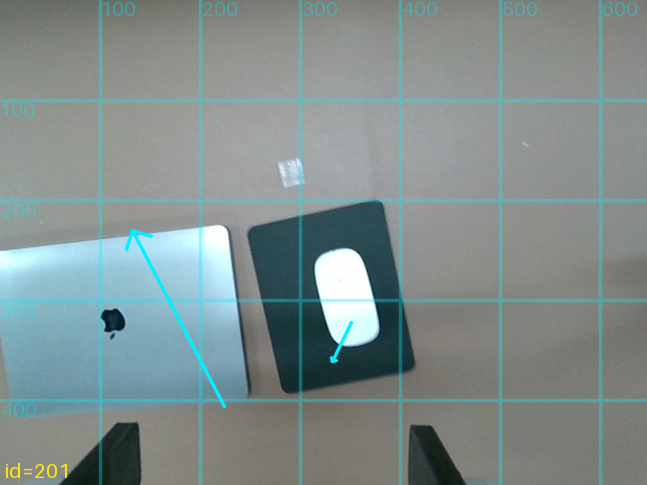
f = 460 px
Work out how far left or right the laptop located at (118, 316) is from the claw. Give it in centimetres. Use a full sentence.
The horizontal offset in the image from the tool tip to the laptop located at (118, 316) is 21.5 centimeters left.
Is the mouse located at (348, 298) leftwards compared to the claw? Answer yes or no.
no
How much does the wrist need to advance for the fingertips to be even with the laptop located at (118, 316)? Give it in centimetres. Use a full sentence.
Projected onto the approach axis, the distance from the fingertips to the laptop located at (118, 316) comes to 38.5 centimeters.
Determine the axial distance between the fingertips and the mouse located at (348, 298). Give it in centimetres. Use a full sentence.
For the fingertips to be even with the mouse located at (348, 298), the arm must advance 37.4 centimeters.
